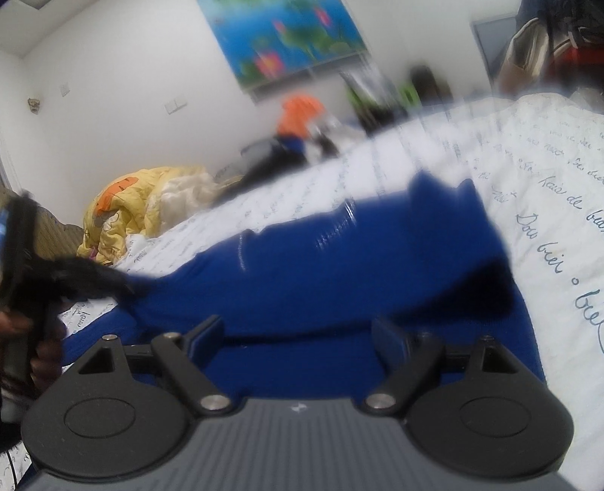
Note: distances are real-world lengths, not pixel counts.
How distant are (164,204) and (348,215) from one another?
28.38 inches

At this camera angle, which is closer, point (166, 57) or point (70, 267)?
point (70, 267)

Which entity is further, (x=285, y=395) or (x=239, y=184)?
(x=239, y=184)

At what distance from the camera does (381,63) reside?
7.554ft

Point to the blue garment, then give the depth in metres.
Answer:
(339, 264), 0.248 metres

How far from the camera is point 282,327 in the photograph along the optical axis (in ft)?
0.682

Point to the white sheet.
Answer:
(547, 196)

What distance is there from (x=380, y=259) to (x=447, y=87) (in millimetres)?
3014

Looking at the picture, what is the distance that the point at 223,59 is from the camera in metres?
1.926

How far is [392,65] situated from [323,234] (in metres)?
2.954

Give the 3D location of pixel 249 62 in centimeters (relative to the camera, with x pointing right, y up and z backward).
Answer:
(-44.0, 167.9, -200.0)

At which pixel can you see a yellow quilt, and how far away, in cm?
(143, 207), 92.6 cm

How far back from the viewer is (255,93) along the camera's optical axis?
2130mm

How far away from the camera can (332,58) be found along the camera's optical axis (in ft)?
7.131

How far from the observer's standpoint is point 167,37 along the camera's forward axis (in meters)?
1.680

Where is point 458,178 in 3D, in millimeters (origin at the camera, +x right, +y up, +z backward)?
(187, 93, -290)

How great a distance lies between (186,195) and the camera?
85.2 centimetres

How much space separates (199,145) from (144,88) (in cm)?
75.2

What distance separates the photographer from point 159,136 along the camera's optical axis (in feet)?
6.599
